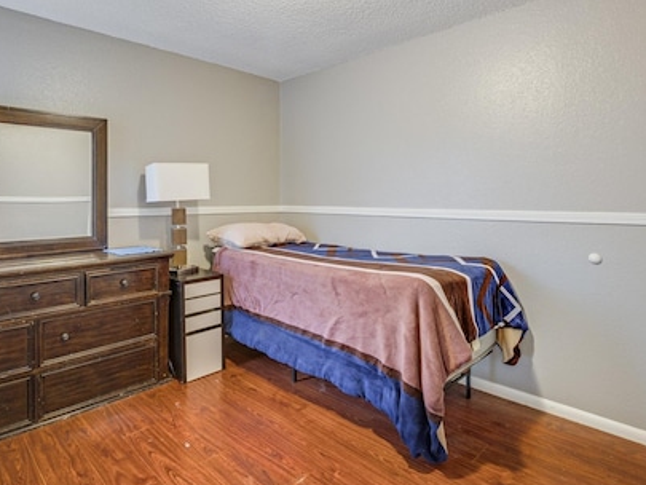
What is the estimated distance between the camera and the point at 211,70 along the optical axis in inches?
127

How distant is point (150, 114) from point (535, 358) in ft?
9.75

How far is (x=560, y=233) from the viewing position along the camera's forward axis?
8.05ft

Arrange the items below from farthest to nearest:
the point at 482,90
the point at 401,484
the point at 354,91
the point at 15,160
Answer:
the point at 354,91 > the point at 482,90 > the point at 15,160 > the point at 401,484

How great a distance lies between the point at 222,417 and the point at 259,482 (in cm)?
55

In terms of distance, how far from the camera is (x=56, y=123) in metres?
2.30

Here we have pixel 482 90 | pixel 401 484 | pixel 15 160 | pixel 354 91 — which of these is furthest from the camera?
pixel 354 91

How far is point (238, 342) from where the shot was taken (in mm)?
3090

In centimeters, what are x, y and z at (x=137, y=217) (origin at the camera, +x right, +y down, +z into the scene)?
(-138, -19, 284)

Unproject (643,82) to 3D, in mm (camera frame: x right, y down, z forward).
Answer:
(1530, -794, 2151)

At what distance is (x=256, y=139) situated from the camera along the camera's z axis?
11.9ft

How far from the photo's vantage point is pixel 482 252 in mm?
2736

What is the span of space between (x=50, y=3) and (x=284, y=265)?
2.07 m

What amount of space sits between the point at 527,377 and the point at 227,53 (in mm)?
2979

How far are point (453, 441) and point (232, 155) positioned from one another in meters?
2.58

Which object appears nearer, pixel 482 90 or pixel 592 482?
pixel 592 482

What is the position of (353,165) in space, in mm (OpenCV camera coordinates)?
(221, -646, 3342)

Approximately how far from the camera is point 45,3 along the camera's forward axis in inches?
81.0

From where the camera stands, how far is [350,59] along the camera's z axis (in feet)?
10.6

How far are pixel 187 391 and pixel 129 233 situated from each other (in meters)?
1.17

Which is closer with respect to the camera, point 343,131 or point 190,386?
point 190,386

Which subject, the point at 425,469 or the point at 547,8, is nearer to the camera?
the point at 425,469

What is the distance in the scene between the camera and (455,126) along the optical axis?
2.76 m
